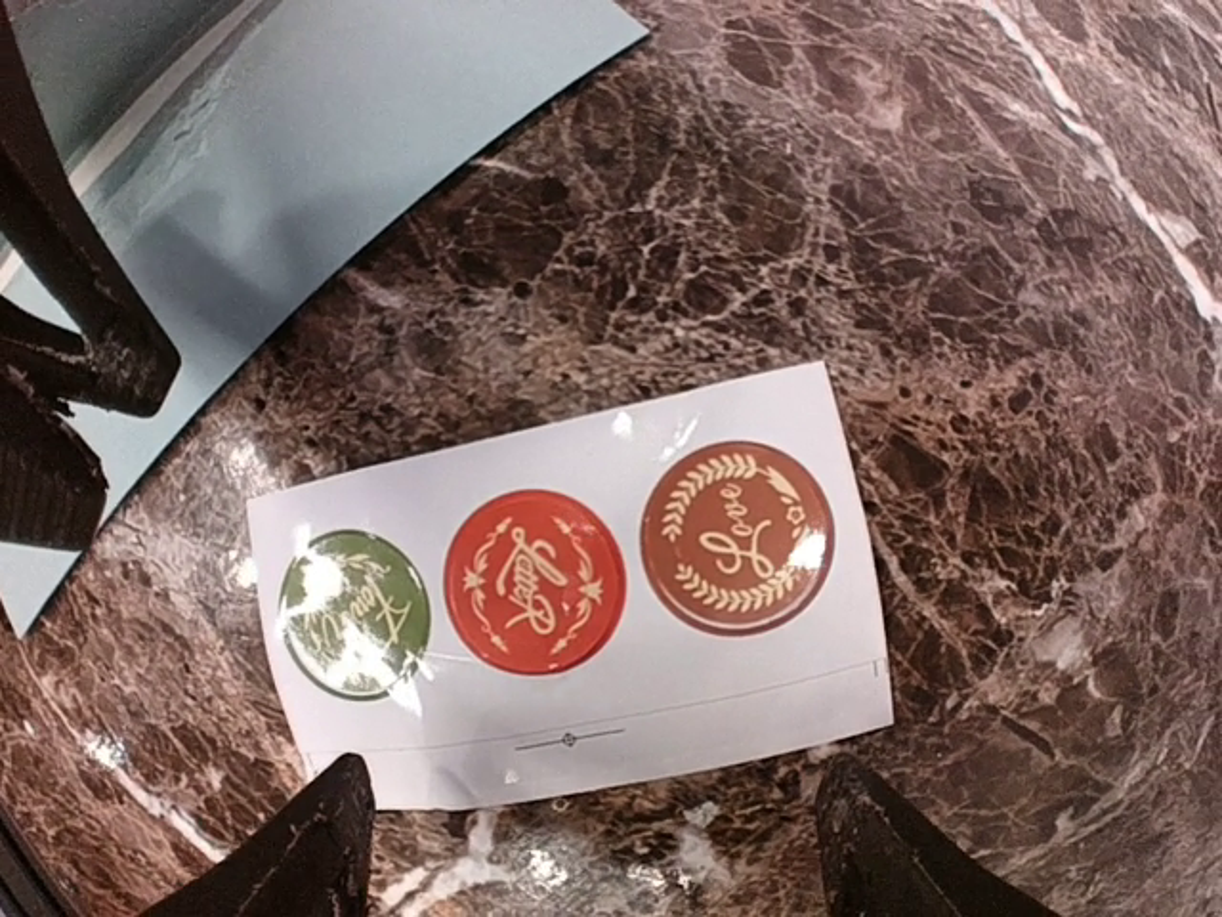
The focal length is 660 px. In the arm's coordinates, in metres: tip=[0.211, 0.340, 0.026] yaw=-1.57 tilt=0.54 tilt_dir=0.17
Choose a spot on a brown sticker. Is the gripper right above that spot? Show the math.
Brown sticker: pixel (736, 526)
Where the gripper would land: (605, 758)
Error right in the image ≈ 0.023 m
Error up in the image ≈ 0.042 m
Image right, in the arm's axes = (cos(yaw), sin(yaw)) = (cos(-1.57), sin(-1.57)) = (0.001, -1.000)
Image up, in the arm's axes = (-sin(yaw), cos(yaw)) = (1.000, 0.001)
Move = error right × image right + error up × image up = 0.023 × (0.001, -1.000) + 0.042 × (1.000, 0.001) = (0.042, -0.023) m
Goal = tip + move = (0.211, 0.340) + (0.042, -0.023) = (0.253, 0.317) m
Length of the move = √(0.042² + (-0.023)²) = 0.048 m
Lined up (within 0.02 m)? 0.048 ≥ 0.02, so no
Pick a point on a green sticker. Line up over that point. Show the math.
Green sticker: pixel (354, 600)
Where the gripper would land: (605, 758)
Error right in the image ≈ -0.047 m
Error up in the image ≈ 0.028 m
Image right, in the arm's axes = (cos(yaw), sin(yaw)) = (cos(-1.57), sin(-1.57)) = (0.001, -1.000)
Image up, in the arm's axes = (-sin(yaw), cos(yaw)) = (1.000, 0.001)
Move = error right × image right + error up × image up = -0.047 × (0.001, -1.000) + 0.028 × (1.000, 0.001) = (0.028, 0.047) m
Goal = tip + move = (0.211, 0.340) + (0.028, 0.047) = (0.239, 0.387) m
Length of the move = √(0.028² + 0.047²) = 0.055 m
Lined up already (within 0.02 m)? 0.055 ≥ 0.02, so no
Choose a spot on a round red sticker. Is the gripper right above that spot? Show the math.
Round red sticker: pixel (537, 587)
Where the gripper would land: (605, 758)
Error right in the image ≈ -0.011 m
Error up in the image ≈ 0.032 m
Image right, in the arm's axes = (cos(yaw), sin(yaw)) = (cos(-1.57), sin(-1.57)) = (0.001, -1.000)
Image up, in the arm's axes = (-sin(yaw), cos(yaw)) = (1.000, 0.001)
Move = error right × image right + error up × image up = -0.011 × (0.001, -1.000) + 0.032 × (1.000, 0.001) = (0.032, 0.011) m
Goal = tip + move = (0.211, 0.340) + (0.032, 0.011) = (0.243, 0.351) m
Length of the move = √(0.032² + 0.011²) = 0.034 m
Lined up (within 0.02 m)? 0.034 ≥ 0.02, so no
